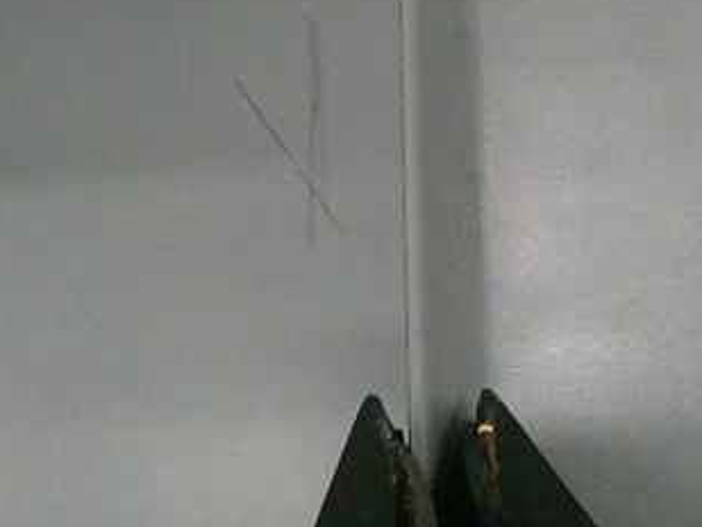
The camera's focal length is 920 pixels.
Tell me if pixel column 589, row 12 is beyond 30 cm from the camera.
no
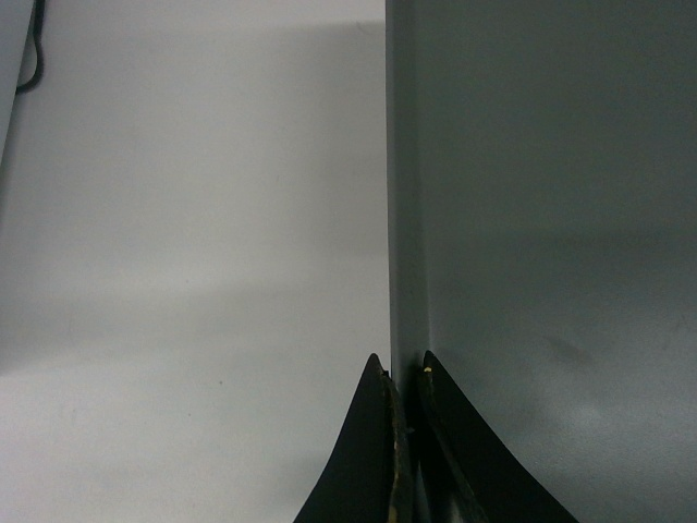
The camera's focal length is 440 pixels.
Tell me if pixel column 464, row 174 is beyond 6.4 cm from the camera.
yes
